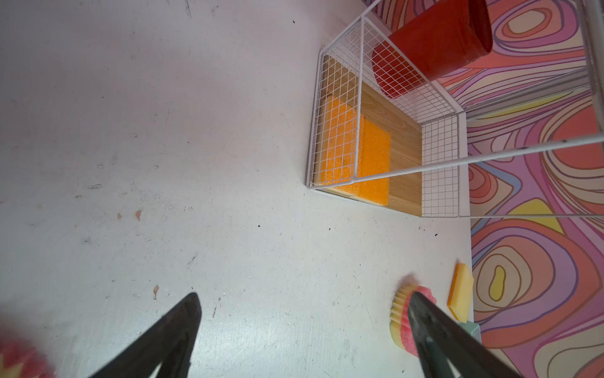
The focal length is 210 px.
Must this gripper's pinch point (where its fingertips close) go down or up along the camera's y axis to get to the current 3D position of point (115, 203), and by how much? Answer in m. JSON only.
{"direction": "up", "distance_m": 0.037}

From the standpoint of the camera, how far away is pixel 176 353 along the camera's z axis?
0.081m

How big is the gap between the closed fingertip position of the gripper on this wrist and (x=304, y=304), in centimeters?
20.0

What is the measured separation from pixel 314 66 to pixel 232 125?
0.527 ft

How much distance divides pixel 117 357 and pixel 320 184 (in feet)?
0.756

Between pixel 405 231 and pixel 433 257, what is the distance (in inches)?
5.26

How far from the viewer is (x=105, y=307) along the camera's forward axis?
16.3 cm

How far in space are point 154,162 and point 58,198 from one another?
0.064 m

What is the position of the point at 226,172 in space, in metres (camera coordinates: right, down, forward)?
(-0.083, -0.013, 0.225)

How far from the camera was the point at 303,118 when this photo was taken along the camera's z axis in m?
0.293

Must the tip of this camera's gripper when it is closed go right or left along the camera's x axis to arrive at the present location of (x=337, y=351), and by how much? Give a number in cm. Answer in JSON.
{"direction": "right", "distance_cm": 4.7}

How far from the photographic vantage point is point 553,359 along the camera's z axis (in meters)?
0.513

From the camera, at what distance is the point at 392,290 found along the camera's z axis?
383mm

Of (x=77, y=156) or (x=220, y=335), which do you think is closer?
(x=77, y=156)

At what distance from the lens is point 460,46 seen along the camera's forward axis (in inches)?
11.92

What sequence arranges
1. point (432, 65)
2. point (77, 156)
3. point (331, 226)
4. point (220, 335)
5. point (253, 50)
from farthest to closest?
point (432, 65)
point (331, 226)
point (253, 50)
point (220, 335)
point (77, 156)

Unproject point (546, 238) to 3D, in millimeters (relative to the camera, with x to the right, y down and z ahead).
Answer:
(640, 132, 555)

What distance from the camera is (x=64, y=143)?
0.157 m

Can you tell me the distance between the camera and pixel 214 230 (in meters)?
0.214

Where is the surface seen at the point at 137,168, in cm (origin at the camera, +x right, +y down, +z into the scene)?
(-14.4, -1.3, 18.1)

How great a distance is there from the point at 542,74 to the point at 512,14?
9.98 inches

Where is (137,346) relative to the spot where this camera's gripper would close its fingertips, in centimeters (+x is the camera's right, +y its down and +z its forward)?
(-5.1, -0.5, -2.9)

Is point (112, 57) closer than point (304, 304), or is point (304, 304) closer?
point (112, 57)

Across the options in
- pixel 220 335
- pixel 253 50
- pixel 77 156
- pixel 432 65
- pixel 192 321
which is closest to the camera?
pixel 192 321

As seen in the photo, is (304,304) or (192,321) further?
(304,304)

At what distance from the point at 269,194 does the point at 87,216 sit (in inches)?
6.09

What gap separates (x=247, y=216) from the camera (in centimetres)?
23.5
